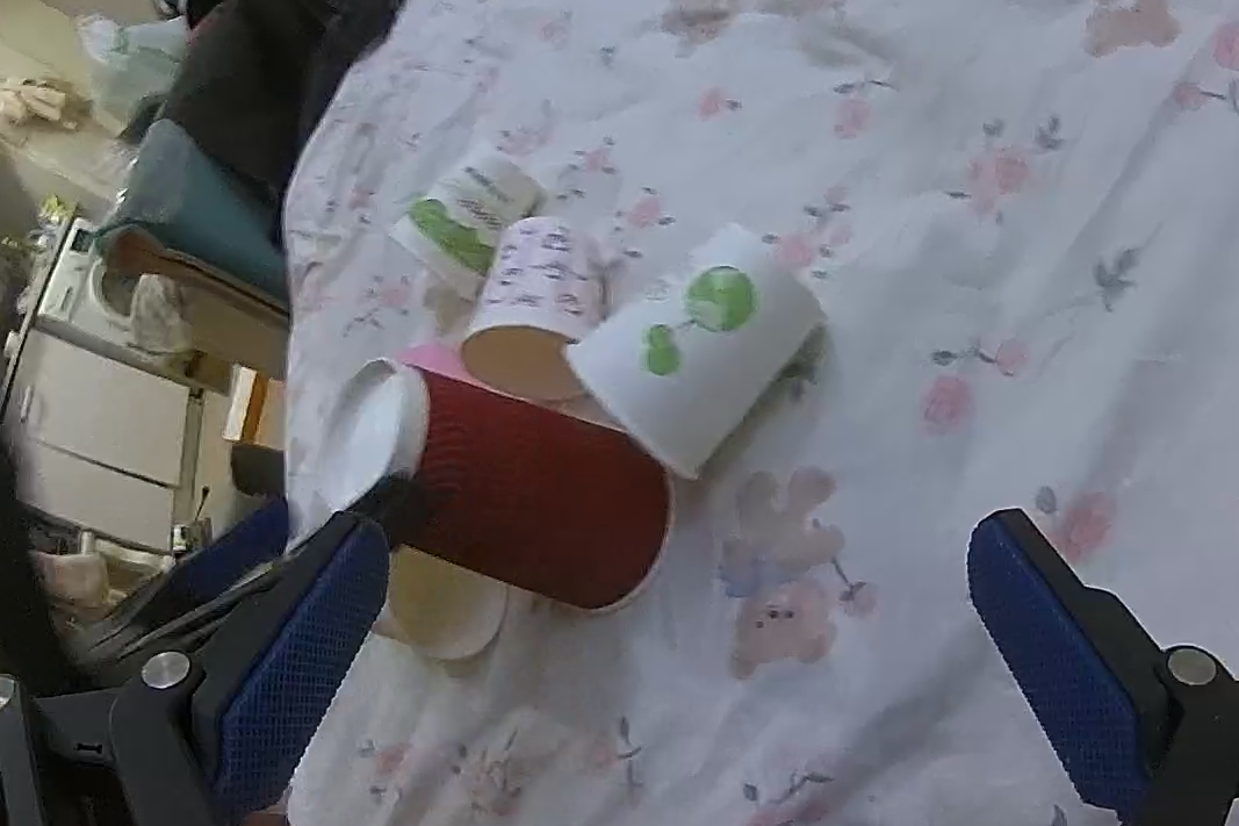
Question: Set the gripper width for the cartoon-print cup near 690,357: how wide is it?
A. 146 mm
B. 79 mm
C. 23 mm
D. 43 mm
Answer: B. 79 mm

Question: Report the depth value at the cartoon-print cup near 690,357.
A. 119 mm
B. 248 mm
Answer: B. 248 mm

